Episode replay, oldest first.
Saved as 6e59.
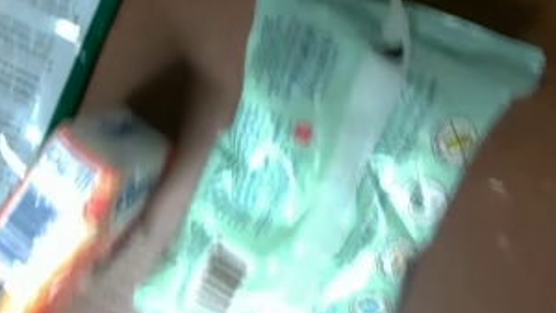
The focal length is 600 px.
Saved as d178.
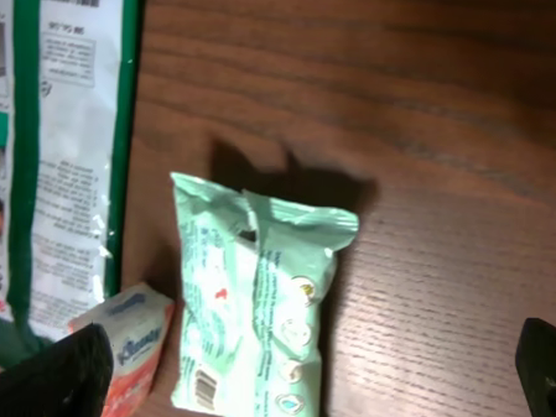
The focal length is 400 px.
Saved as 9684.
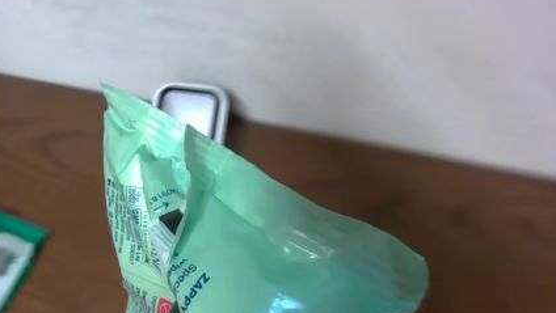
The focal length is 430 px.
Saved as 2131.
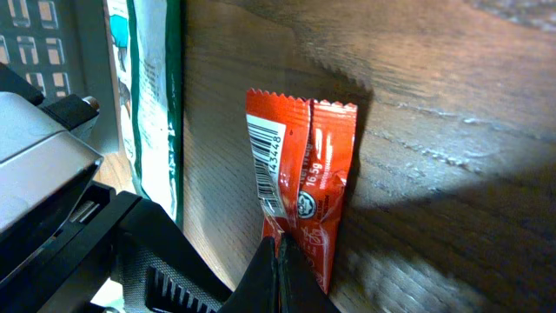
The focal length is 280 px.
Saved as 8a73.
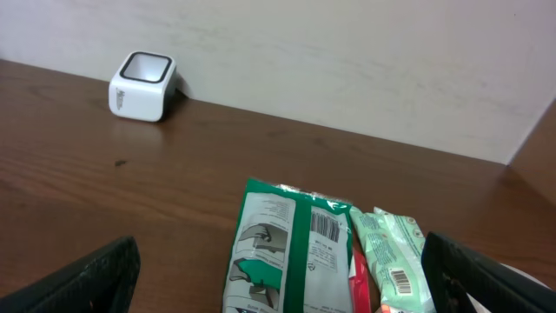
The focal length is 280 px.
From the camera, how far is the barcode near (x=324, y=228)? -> 0.324 m.
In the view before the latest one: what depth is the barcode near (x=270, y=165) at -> 0.089 m.
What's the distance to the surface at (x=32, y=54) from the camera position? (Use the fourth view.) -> 0.296 m.
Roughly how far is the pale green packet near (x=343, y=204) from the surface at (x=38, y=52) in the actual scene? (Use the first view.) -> 0.119 m.
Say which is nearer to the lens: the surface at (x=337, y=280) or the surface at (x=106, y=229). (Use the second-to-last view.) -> The surface at (x=337, y=280).
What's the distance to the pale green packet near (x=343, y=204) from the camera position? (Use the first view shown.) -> 0.176 m.
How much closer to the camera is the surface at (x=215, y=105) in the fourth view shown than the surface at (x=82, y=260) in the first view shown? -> 0.049 m.
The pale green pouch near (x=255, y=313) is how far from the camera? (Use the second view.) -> 0.165 m.
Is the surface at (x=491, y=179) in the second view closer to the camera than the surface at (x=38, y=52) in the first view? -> Yep.
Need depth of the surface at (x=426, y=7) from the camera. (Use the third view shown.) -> 0.420 m.
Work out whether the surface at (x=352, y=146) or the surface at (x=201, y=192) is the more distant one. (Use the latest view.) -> The surface at (x=352, y=146).
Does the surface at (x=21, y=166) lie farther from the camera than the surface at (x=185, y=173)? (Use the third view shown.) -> Yep.
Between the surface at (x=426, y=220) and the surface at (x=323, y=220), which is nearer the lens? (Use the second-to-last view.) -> The surface at (x=426, y=220).
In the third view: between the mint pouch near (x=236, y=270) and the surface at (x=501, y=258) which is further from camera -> The surface at (x=501, y=258).
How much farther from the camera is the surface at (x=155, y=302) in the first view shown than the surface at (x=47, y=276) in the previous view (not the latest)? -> 0.116 m.
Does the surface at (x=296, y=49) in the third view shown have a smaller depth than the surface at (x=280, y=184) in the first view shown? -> Nope.
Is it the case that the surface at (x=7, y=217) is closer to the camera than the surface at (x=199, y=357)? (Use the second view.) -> Nope.
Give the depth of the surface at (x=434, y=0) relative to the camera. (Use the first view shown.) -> 0.192 m.
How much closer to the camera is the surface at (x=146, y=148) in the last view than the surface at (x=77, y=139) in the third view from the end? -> 0.119 m.
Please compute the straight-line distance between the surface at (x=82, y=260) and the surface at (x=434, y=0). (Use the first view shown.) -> 0.136 m.
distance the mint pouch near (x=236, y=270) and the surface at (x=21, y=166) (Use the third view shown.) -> 0.541 m.
